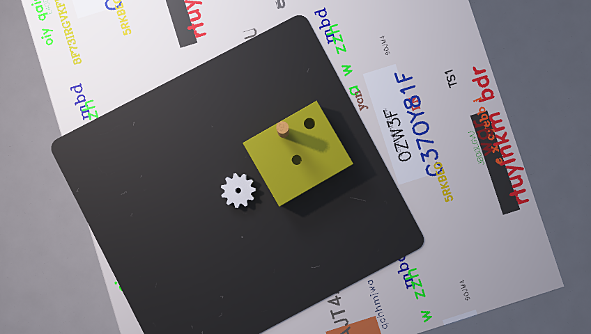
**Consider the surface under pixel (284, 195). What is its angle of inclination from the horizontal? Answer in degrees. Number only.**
0

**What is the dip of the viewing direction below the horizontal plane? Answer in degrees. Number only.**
88

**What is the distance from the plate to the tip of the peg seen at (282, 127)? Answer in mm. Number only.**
44

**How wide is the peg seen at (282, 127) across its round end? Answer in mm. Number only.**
13

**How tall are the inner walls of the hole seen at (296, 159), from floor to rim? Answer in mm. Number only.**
10

